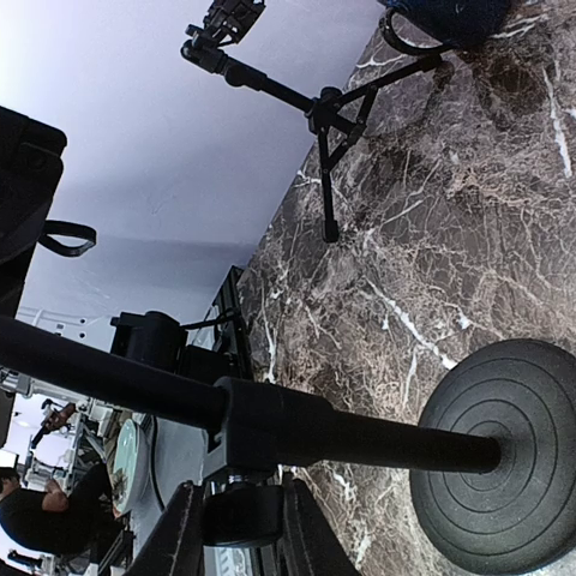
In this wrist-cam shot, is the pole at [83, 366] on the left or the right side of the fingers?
left
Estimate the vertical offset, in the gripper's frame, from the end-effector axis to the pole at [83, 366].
0.033 metres up
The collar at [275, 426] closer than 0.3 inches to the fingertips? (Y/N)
N
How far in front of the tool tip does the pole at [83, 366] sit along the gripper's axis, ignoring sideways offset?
0.010 metres
